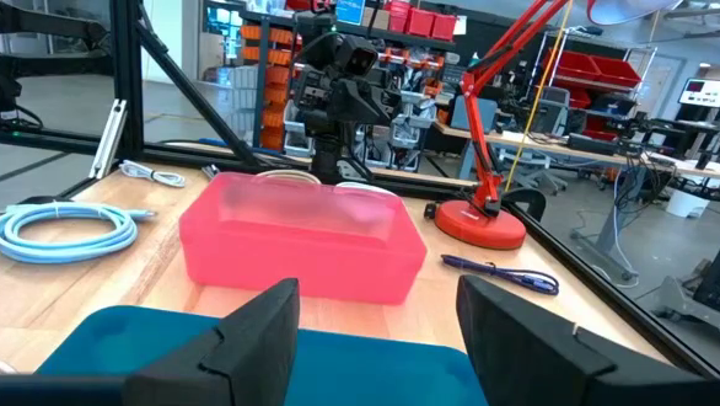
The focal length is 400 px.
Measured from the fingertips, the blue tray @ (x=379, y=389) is 19 centimetres away.
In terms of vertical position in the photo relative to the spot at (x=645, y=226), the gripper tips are further down.
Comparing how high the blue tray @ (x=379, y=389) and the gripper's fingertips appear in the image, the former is lower.
